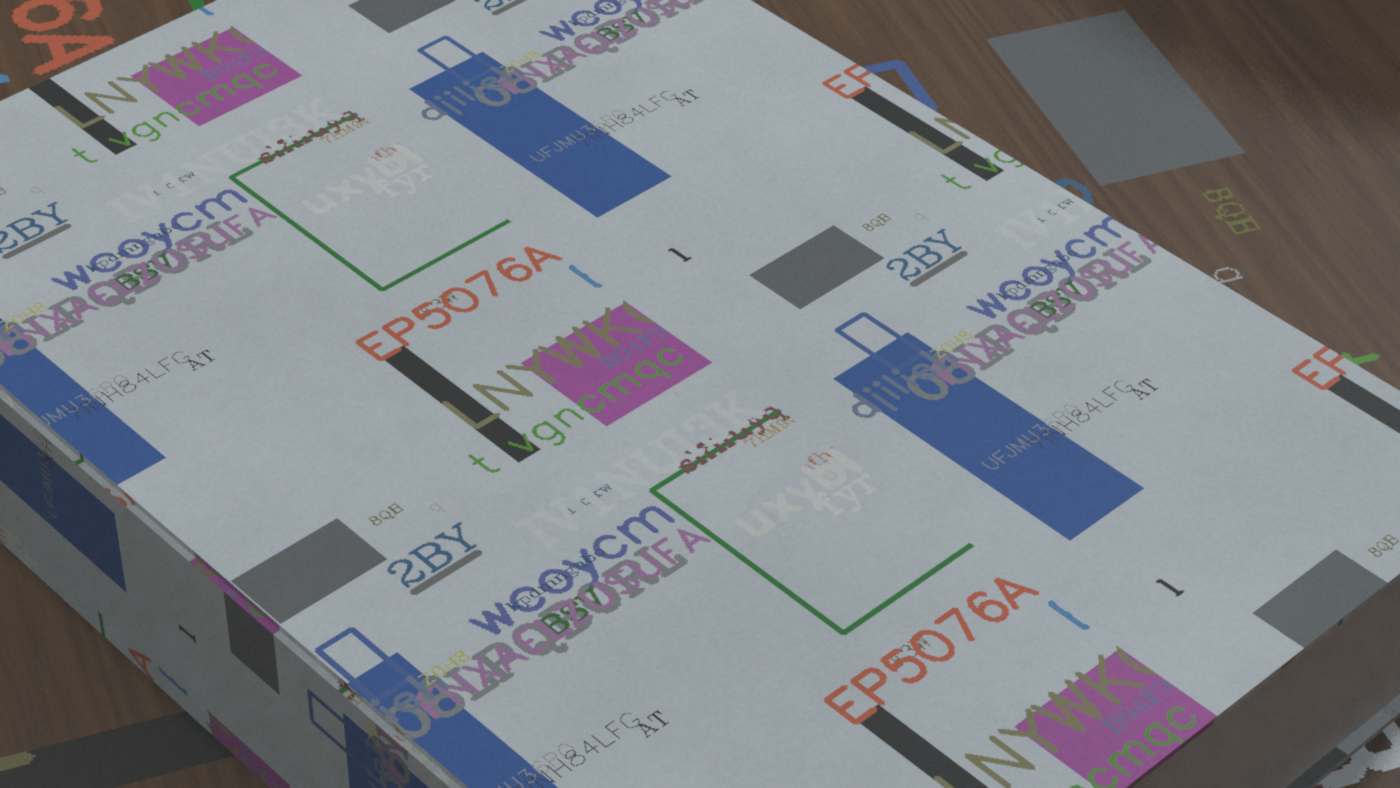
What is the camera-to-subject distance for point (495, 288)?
42.2 cm

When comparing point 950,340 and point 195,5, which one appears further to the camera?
point 195,5

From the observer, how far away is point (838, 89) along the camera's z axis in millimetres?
459

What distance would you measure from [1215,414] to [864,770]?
80mm

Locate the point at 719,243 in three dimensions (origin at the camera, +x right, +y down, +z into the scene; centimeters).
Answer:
(0.3, -2.1, 43.0)

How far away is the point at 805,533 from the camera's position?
386 millimetres

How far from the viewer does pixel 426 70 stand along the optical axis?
460 millimetres

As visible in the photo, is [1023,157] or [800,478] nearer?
[800,478]

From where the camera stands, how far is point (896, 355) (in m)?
0.413

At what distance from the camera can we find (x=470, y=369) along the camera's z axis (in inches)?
16.11

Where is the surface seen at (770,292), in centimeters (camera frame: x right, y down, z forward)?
(1.0, -1.4, 42.2)

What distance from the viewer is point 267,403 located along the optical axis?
40.3cm

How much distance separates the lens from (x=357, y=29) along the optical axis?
46.8cm

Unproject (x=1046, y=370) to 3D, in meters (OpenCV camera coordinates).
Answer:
(0.046, -0.003, 0.411)

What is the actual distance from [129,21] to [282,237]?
11.3cm

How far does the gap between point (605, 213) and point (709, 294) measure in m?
0.023

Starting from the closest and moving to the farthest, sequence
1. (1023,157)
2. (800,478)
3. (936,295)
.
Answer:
(800,478)
(936,295)
(1023,157)

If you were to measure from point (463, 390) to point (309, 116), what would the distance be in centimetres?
6.6

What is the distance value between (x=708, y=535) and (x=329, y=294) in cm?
7.0

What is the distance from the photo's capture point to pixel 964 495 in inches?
15.44

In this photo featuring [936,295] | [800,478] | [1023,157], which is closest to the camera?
[800,478]

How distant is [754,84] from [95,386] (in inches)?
4.44
